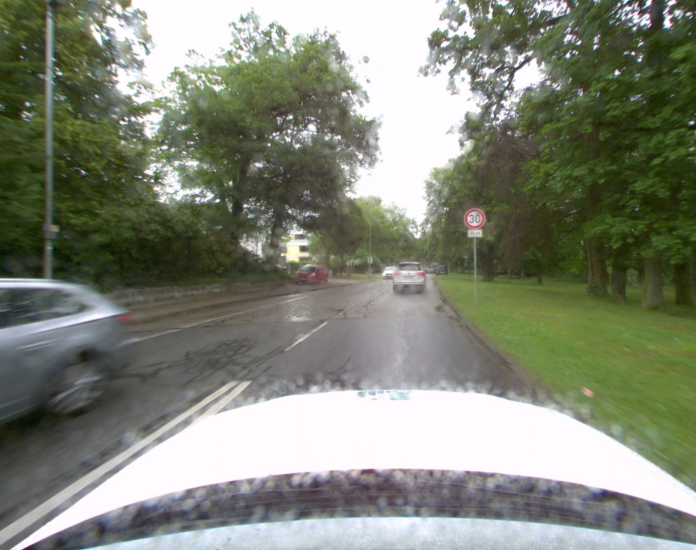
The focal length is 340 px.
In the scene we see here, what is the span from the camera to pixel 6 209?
8.71m

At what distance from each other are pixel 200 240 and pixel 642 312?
16.6 metres

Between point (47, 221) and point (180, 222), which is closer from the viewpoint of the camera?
point (47, 221)

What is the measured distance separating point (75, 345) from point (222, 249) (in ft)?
54.6

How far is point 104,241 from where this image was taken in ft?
38.0

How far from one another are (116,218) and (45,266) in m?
2.34

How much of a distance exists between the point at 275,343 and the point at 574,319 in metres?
6.32

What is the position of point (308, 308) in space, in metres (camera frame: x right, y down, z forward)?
(-1.29, 1.11, 11.99)

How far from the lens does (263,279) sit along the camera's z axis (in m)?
22.7

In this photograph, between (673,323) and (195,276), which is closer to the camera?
(673,323)

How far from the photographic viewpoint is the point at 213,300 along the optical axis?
1549 cm

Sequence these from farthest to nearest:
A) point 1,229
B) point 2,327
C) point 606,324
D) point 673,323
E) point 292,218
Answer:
1. point 292,218
2. point 1,229
3. point 673,323
4. point 606,324
5. point 2,327

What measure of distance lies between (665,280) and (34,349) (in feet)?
48.0

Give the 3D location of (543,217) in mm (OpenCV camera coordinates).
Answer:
(9858, -2840, 16319)

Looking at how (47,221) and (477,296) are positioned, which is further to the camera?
(477,296)

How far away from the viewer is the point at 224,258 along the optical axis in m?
19.3

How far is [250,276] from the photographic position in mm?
21933

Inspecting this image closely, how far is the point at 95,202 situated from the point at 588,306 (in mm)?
16357

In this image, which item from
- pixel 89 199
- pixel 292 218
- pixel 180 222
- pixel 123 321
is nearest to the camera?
pixel 123 321

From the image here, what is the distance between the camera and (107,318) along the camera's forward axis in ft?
13.8

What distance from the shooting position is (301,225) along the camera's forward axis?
2722 cm

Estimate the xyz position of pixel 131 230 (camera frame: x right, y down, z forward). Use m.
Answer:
(-7.16, -1.50, 12.18)

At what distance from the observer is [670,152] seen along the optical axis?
780 cm
